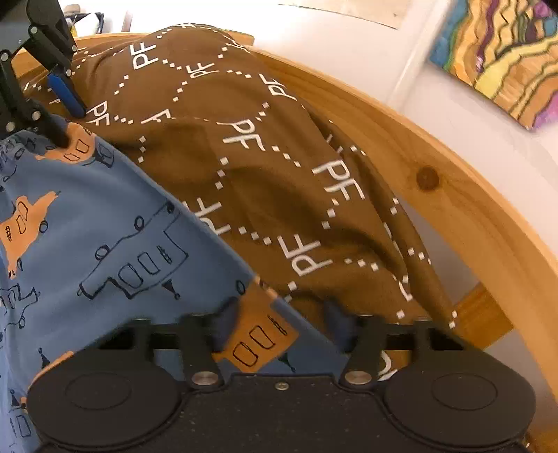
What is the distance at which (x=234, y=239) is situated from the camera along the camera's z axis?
0.170m

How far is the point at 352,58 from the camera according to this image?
0.262 metres

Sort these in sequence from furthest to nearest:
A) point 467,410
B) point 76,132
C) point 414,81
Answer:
point 414,81
point 76,132
point 467,410

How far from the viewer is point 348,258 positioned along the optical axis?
0.564 ft

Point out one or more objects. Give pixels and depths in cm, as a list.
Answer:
- white wall (348, 31): 25.2 cm

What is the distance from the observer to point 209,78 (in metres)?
0.189

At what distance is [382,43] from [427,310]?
0.953ft

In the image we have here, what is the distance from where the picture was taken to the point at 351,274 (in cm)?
16.7

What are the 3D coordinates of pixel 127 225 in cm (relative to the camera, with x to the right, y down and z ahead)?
(-10.4, -1.0, 15.0)

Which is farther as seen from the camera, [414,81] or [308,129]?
[414,81]

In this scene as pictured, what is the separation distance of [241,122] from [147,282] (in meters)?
0.132

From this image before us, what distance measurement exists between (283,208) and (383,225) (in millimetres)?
75

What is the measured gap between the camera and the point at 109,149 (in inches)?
5.91

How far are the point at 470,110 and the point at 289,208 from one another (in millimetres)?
203

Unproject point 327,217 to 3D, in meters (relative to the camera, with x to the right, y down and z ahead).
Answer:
(0.029, -0.016, 0.170)

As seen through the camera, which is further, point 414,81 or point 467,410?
point 414,81

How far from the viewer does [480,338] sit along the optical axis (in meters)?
0.147

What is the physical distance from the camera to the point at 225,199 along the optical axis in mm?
171
